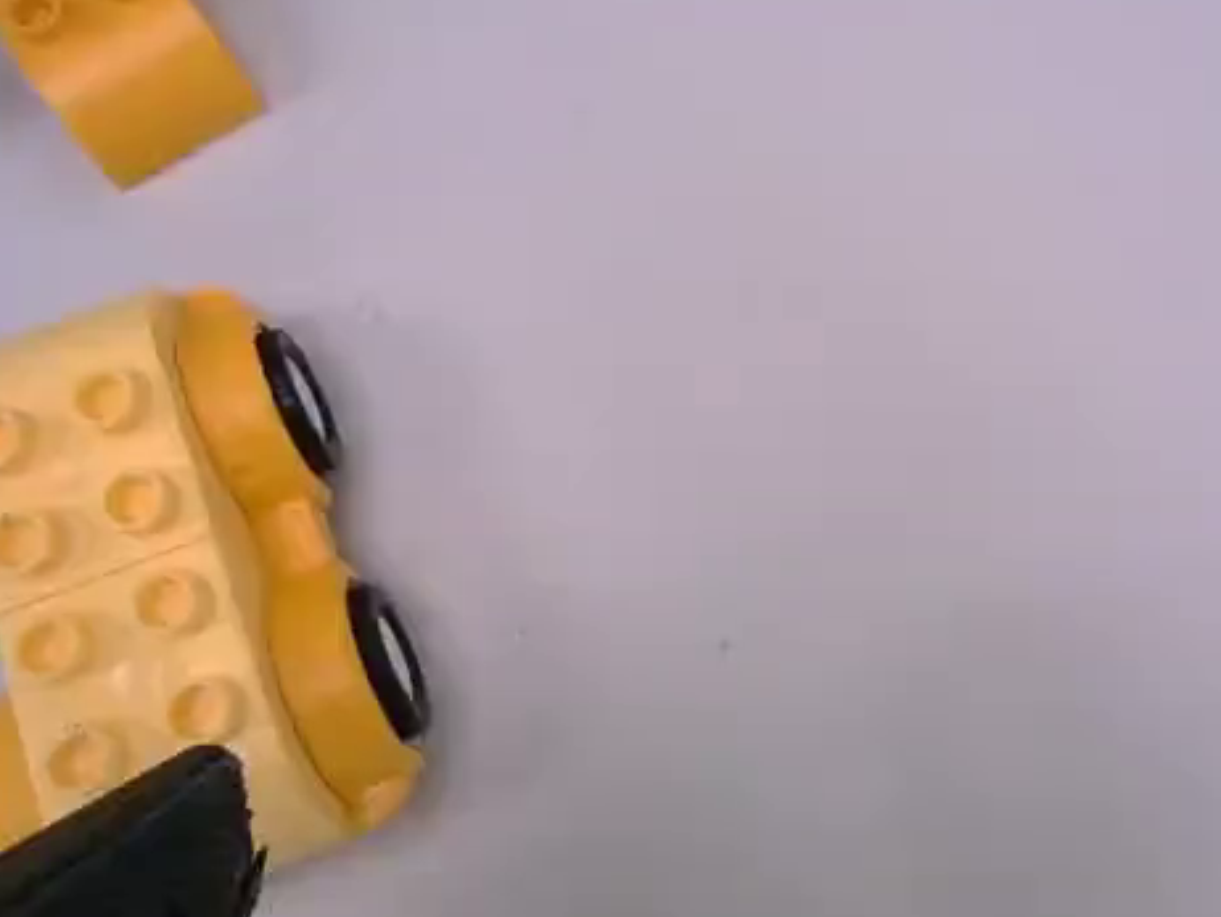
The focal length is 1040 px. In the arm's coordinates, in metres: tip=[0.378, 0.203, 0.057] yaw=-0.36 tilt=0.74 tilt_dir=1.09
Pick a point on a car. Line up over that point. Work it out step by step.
Car: pixel (170, 566)
Where the gripper would land: (690, 762)
Error right in the image ≈ -0.078 m
Error up in the image ≈ 0.028 m
Image right, in the arm's axes = (cos(yaw), sin(yaw)) = (cos(-0.36), sin(-0.36)) = (0.936, -0.352)
Image up, in the arm's axes = (-sin(yaw), cos(yaw)) = (0.352, 0.936)
Move = error right × image right + error up × image up = -0.078 × (0.936, -0.352) + 0.028 × (0.352, 0.936) = (-0.063, 0.054) m
New position = tip + move = (0.378, 0.203) + (-0.063, 0.054) = (0.315, 0.257) m
Length of the move = √((-0.063)² + 0.054²) = 0.083 m
Lined up to begin with (within 0.02 m)? 0.083 ≥ 0.02, so no
